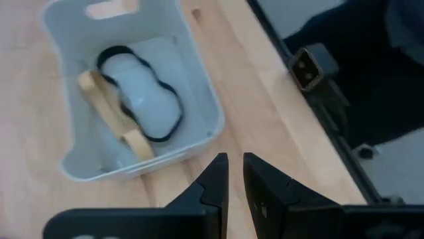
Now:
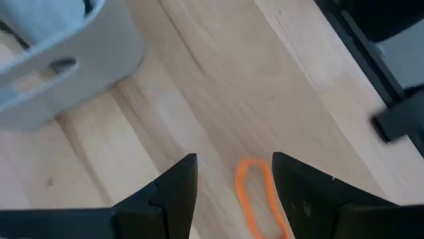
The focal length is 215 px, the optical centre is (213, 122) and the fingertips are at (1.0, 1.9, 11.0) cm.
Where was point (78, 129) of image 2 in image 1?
[154, 186]
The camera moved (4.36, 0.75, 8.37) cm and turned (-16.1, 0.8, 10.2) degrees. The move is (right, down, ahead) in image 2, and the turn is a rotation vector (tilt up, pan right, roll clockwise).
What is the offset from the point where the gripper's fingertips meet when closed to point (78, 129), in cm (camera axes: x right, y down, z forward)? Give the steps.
In image 1: (154, 186)
Lens distortion: small
Corrected for the turn = (154, 186) rotated by (16.1, -0.8, -10.2) degrees = (160, 133)
Parallax in x = 160 − 78 = 82 px
Pixels from centre = 160 − 213 = -53 px
Depth = (focal length × move right − pixels from centre × move ahead) ÷ parallax = (215 × 4.36 − (-53) × 8.37) ÷ 82 = (937.4 − (-443.61)) ÷ 82 = 1381.01 ÷ 82 = 16.8 cm
Right of the camera ≈ -10.7 cm
Down from the camera ≈ 0.6 cm
From the fingertips = (right, down, depth) − fingertips = (-10.7, 0.6, 16.8) − (1.0, 1.9, 11.0) = (-11.7, -1.3, 5.8) cm
Between the fingers? no
